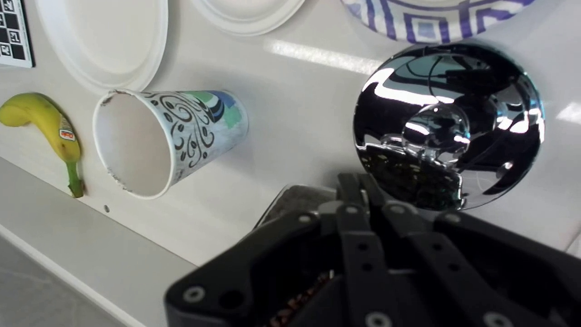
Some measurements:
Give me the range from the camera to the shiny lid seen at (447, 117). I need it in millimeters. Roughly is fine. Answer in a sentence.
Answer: It's 237 mm away.
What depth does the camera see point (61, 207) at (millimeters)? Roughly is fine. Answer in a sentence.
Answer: I'd say 518 mm.
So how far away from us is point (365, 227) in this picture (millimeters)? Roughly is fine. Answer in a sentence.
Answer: I'd say 115 mm.
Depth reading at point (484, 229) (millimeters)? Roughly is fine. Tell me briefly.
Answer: 113 mm from the camera.
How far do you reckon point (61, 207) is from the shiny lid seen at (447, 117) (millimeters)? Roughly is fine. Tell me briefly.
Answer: Estimated: 555 mm.
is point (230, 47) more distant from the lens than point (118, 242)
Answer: no
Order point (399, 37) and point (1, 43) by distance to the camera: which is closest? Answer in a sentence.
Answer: Point (399, 37) is closest.
